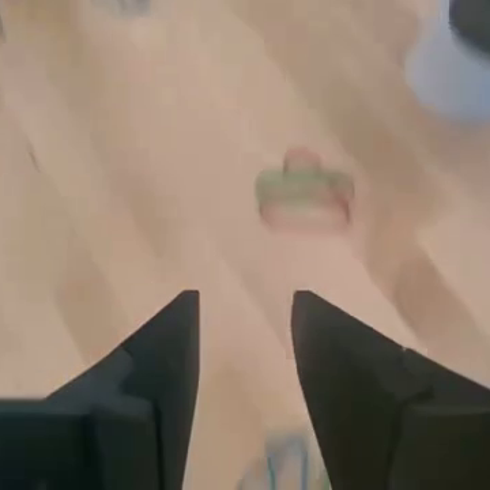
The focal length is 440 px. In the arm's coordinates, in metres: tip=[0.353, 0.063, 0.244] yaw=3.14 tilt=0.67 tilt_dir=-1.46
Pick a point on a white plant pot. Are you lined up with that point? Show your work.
White plant pot: at (468, 86)
Going straight down, the gripper lands at: (238, 362)
Offset right in the image ≈ 0.189 m
Offset up in the image ≈ 0.209 m
Image right, in the arm's axes = (cos(yaw), sin(yaw)) = (cos(3.14), sin(3.14)) = (-1.000, 0.002)
Image up, in the arm's axes = (-sin(yaw), cos(yaw)) = (-0.002, -1.000)
Move = offset right × image right + offset up × image up = 0.189 × (-1.000, 0.002) + 0.209 × (-0.002, -1.000) = (-0.189, -0.209) m
Goal = tip + move = (0.353, 0.063) + (-0.189, -0.209) = (0.164, -0.146) m
Length of the move = √((-0.189)² + (-0.209)²) = 0.282 m
Lined up (within 0.02 m)? 0.282 ≥ 0.02, so no
